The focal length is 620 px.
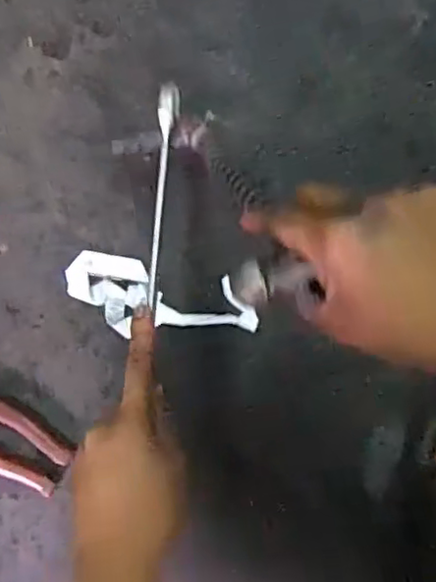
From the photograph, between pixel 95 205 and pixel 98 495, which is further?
pixel 95 205

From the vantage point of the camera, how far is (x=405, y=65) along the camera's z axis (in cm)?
59.3

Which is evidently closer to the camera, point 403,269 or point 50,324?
point 403,269

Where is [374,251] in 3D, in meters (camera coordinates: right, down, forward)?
(0.077, -0.020, 0.314)

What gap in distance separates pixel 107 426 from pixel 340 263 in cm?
20.6

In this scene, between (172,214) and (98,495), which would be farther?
(172,214)

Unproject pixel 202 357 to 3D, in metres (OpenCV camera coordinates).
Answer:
(-0.016, 0.062, 0.597)

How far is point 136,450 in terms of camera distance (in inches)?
16.70

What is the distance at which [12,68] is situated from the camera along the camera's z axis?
24.16 inches

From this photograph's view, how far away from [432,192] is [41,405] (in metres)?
0.427

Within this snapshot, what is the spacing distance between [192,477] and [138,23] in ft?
1.471

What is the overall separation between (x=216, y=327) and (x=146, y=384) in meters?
0.162

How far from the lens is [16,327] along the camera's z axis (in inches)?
23.98

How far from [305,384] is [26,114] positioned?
38.3cm

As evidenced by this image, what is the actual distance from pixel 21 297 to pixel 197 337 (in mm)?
180

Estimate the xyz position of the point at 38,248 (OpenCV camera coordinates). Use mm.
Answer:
(-180, -43, 611)

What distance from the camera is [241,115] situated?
60.5cm

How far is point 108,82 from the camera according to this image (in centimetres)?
61.1

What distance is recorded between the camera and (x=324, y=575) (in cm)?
59.8

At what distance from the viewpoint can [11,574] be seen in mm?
594

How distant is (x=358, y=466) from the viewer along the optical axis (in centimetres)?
58.9

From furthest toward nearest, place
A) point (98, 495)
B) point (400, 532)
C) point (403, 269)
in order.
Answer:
point (400, 532)
point (98, 495)
point (403, 269)

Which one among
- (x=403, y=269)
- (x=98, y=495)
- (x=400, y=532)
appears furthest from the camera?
(x=400, y=532)
